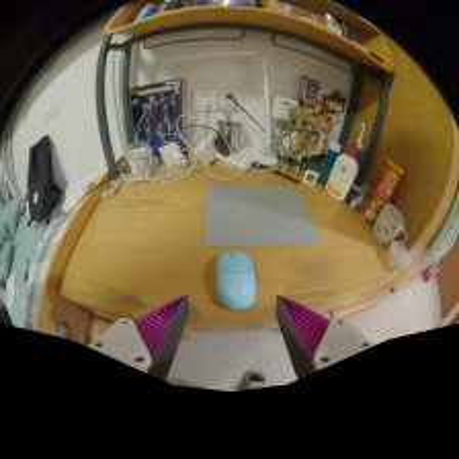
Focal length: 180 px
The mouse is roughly 2 inches across.
